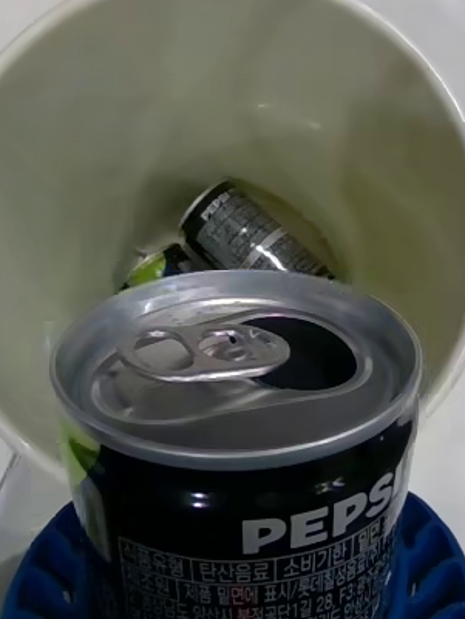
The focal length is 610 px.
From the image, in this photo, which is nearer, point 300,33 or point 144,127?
point 300,33

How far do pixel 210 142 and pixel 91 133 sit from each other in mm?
85

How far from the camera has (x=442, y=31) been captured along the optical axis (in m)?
0.449

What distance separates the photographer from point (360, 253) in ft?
1.212

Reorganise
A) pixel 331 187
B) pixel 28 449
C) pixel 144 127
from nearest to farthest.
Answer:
pixel 28 449 → pixel 144 127 → pixel 331 187

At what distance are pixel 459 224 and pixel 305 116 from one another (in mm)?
115

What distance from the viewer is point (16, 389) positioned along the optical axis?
0.242 metres

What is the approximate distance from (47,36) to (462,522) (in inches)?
15.32

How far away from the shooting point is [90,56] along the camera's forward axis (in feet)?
0.826

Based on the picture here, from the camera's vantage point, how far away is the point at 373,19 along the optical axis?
0.227m

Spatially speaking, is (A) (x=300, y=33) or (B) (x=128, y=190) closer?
(A) (x=300, y=33)

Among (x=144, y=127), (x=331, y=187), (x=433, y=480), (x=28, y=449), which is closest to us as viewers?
(x=28, y=449)

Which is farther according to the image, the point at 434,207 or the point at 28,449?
the point at 434,207

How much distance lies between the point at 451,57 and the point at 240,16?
26.2cm

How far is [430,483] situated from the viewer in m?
0.420

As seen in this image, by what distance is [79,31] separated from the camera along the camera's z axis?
238 mm

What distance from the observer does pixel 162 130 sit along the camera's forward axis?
333 mm

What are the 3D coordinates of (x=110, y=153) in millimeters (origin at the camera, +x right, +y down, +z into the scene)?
(-65, -83, 323)

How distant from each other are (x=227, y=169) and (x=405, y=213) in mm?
140

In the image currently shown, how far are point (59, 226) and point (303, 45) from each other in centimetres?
15.2

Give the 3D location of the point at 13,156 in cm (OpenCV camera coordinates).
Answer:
(-9.2, -6.4, 25.5)

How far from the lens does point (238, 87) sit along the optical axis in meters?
0.301

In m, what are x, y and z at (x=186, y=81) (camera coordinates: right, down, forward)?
(-0.022, -0.112, 0.294)
